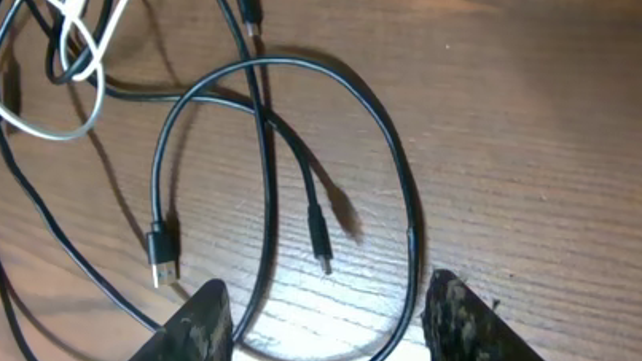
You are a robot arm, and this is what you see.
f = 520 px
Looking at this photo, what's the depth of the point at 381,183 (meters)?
0.256
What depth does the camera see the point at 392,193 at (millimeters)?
254
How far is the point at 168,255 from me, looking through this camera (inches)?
11.2
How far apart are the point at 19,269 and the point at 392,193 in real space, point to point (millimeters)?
238
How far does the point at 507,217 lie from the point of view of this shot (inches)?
9.4
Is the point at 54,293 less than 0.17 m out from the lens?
no
